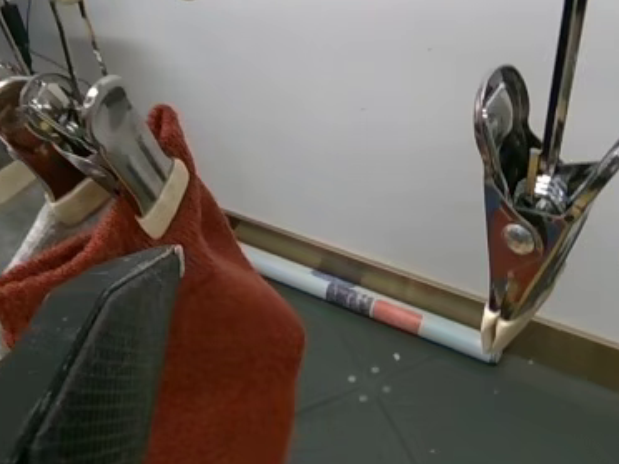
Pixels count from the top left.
The free clips at x=539, y=210 is how far from the camera? I need it in meters. Number only. 0.139
distance camera the spot at pixel x=168, y=286
I need it in meters. Number only. 0.103
What's the camera depth reading for the spot at pixel x=127, y=175? I need it in meters. Number only. 0.171
Estimate depth: the spot at pixel x=34, y=122. I need it in meters. Number only. 0.166
Which is closer to where the photo was taken from, the spot at pixel x=118, y=353 or the spot at pixel x=4, y=97? spot at pixel x=118, y=353
How far off is the spot at pixel x=105, y=433 from whoever took this picture? I need it in meters. Number only. 0.077
Next, the distance between the spot at pixel x=230, y=246 and the free clips at x=539, y=210. I need it in meters. Number only. 0.110
